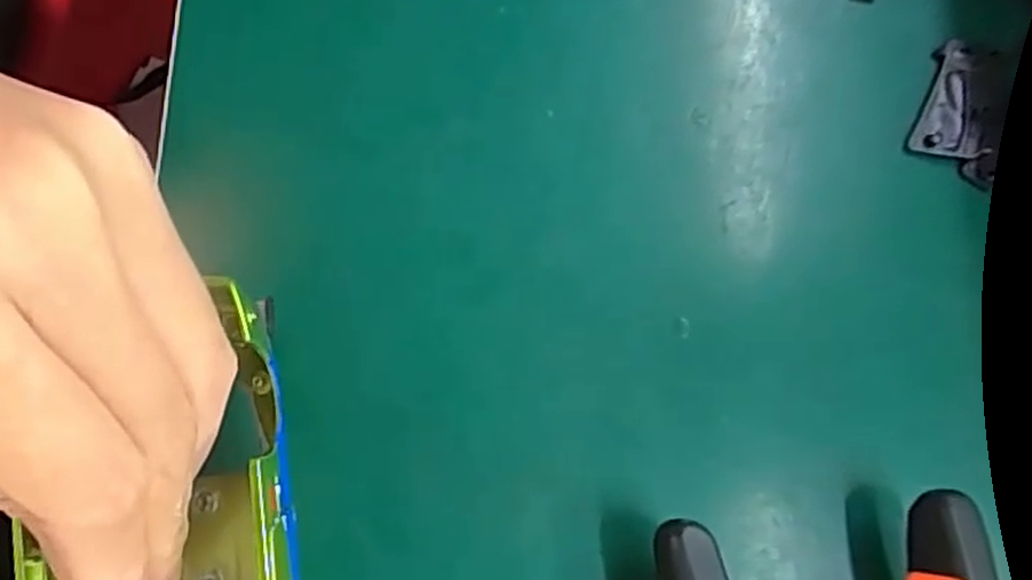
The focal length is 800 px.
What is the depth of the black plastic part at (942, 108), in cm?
21.0
